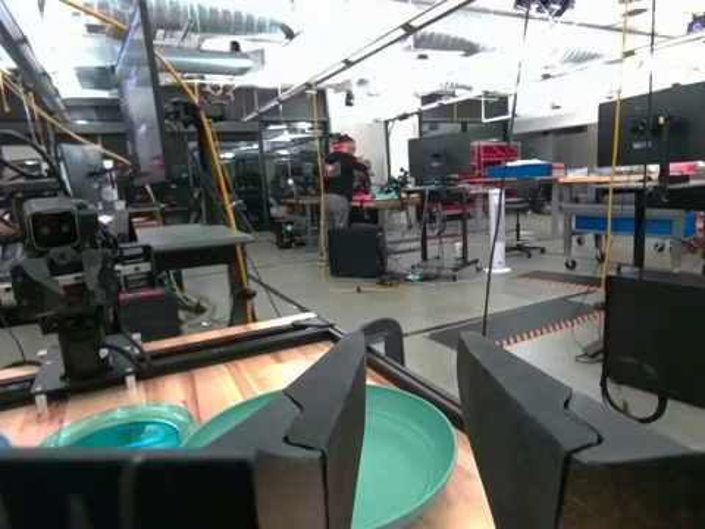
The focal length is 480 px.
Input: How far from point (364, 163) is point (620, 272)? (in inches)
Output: Around 128.0 inches.
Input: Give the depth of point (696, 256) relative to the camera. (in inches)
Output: Around 128.9 inches.
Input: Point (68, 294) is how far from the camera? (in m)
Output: Around 0.542 meters.
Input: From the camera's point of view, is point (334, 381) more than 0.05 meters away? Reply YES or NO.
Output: YES.
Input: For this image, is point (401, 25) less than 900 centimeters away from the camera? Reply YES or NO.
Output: YES.
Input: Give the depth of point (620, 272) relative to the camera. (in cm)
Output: Around 227.1 centimeters.
